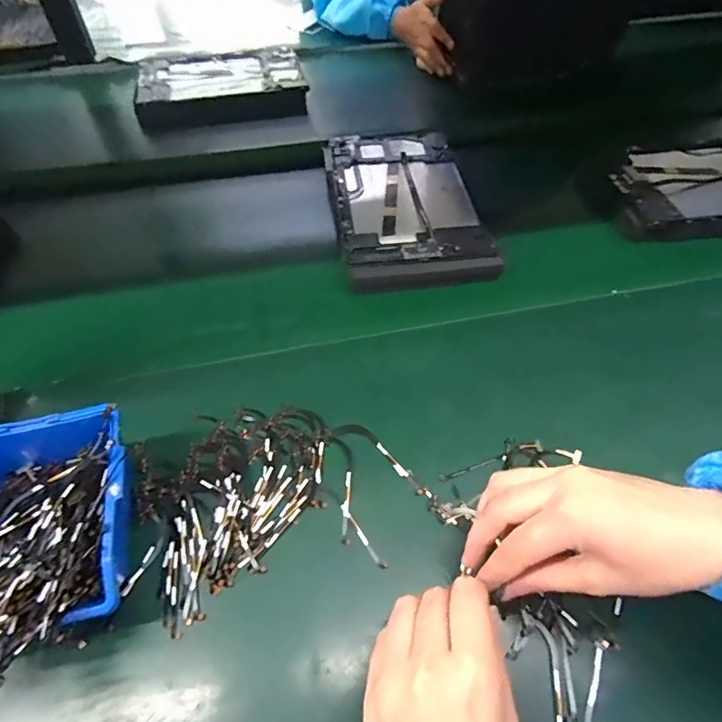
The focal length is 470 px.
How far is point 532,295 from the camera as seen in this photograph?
469 millimetres

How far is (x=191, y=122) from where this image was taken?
703mm

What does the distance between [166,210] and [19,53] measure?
1.375ft

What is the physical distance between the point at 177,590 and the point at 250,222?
1.508 feet

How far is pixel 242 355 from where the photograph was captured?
1.420 feet

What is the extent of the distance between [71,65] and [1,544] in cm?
75.3

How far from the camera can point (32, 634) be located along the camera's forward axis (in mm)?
241

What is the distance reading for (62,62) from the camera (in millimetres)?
721

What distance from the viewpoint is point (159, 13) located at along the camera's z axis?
1053 mm

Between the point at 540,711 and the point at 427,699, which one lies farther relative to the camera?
the point at 540,711

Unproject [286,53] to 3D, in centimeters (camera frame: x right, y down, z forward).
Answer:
(-11.9, -48.9, 74.6)

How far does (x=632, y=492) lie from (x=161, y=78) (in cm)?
78.0

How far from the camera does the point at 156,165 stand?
0.593 m

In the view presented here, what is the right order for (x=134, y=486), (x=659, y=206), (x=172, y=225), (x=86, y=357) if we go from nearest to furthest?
(x=134, y=486)
(x=86, y=357)
(x=659, y=206)
(x=172, y=225)

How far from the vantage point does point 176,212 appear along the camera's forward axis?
0.598 meters

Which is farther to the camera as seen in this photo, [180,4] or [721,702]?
[180,4]

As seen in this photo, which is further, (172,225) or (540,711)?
(172,225)

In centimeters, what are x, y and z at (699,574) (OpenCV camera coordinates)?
(16.2, 10.2, 22.4)

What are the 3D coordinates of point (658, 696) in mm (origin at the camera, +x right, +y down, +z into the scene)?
(172, 194, 271)

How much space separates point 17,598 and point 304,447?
0.191 meters

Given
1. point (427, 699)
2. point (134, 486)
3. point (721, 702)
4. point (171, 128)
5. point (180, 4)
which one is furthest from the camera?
point (180, 4)

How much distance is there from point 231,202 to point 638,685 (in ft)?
2.031

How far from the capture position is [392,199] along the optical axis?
0.536 meters
